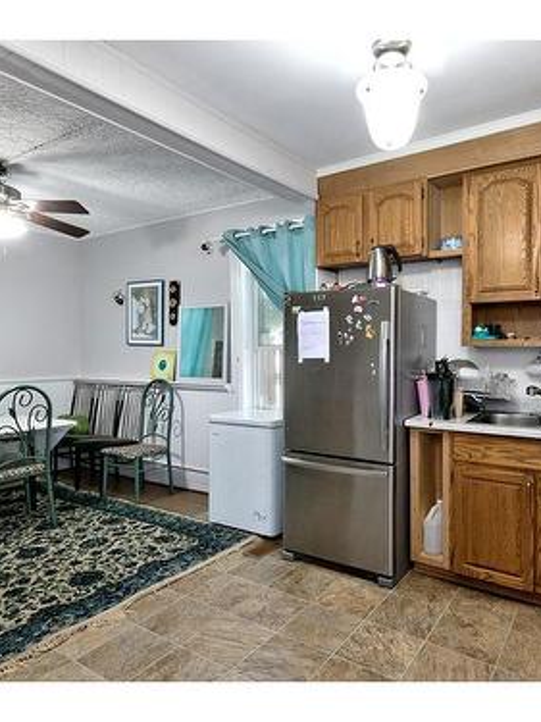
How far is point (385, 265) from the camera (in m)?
2.771
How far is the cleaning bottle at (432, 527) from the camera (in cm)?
252.3
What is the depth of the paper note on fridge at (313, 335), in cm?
264.6
